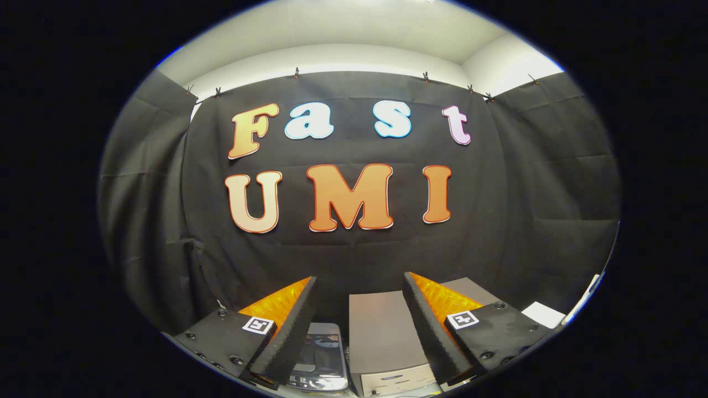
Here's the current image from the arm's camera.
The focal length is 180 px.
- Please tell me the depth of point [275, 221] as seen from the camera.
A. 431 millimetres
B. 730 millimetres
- B.
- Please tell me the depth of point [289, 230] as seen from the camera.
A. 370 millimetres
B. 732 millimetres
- B.
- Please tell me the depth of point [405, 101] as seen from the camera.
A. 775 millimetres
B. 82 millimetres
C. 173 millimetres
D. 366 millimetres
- A.
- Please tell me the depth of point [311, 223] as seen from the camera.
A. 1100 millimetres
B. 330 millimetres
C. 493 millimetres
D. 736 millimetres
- D.
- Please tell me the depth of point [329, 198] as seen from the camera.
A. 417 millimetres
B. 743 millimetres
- B.
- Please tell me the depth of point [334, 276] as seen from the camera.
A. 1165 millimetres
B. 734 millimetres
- B.
